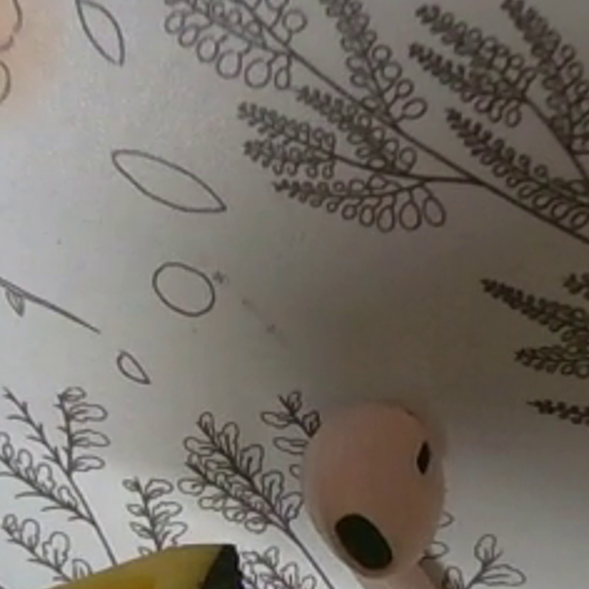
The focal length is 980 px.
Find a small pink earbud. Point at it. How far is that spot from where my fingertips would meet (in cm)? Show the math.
Where the fingertips would meet: at (451, 585), depth: about 9.3 cm
Small pink earbud: at (373, 465), depth: about 9.3 cm
Ahead = object depth - fingertip depth = 9.3 - 9.3 = 0.0 cm
Right of the fingertips: about -0.7 cm
Down from the fingertips: about -1.2 cm
Total distance = sqrt(ahead^2 + right^2 + down^2) = sqrt(0.0^2 + (-0.7)^2 + (-1.2)^2) = 1.4 cm
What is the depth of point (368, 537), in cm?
9.2
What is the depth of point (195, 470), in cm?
10.5
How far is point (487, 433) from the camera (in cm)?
9.8
